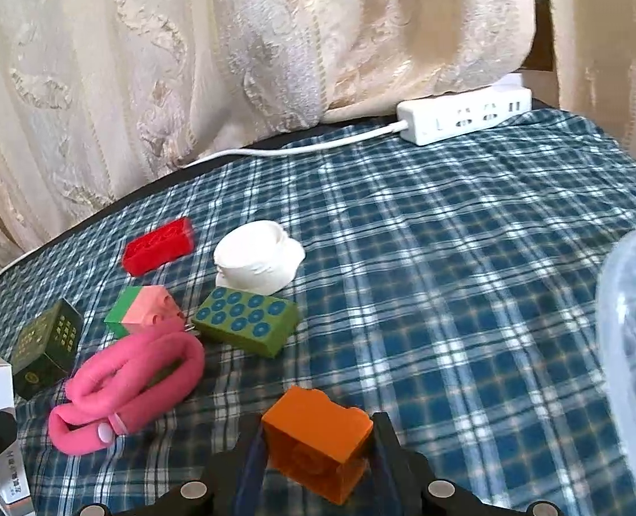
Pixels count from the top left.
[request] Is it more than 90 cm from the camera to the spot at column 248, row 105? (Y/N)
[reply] N
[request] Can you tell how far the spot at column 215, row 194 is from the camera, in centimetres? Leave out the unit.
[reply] 36.9
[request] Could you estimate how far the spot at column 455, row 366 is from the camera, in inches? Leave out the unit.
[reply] 6.0
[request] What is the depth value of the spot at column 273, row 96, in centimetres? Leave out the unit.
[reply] 36.9
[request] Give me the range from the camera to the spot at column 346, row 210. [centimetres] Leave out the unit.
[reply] 27.4
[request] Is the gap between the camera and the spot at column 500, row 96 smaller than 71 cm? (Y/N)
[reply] Y
